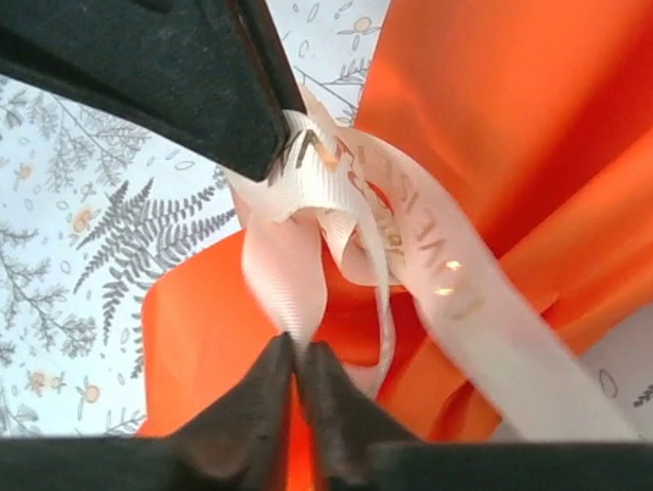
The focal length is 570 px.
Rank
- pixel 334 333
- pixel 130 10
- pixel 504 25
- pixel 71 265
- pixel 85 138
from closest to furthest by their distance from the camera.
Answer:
pixel 130 10
pixel 334 333
pixel 504 25
pixel 71 265
pixel 85 138

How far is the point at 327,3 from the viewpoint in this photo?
321 mm

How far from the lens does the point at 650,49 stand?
0.176m

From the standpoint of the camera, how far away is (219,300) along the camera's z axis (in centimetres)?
15.5

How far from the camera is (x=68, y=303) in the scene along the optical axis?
31.1cm

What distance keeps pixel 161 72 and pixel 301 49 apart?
22.0 centimetres

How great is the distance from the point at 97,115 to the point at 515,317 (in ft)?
1.017

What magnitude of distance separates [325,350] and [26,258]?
27.9cm

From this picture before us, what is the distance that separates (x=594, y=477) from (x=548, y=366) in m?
0.132

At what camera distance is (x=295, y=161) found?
0.116 meters

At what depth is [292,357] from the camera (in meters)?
0.130

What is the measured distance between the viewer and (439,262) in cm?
15.4

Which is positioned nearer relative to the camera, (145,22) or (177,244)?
(145,22)

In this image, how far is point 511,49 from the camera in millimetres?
180

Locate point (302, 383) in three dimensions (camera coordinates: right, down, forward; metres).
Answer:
(-0.005, 0.030, 0.120)

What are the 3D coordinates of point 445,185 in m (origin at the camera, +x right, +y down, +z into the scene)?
(0.038, -0.019, 0.185)

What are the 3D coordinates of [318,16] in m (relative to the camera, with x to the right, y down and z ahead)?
(-0.005, -0.126, 0.320)

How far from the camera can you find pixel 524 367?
0.154 meters

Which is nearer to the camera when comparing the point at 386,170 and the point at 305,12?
the point at 386,170

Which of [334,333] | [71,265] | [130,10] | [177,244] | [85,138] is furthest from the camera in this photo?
[85,138]

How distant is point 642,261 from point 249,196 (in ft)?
0.361

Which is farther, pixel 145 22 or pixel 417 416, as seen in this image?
pixel 417 416

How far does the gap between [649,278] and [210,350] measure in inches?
4.80
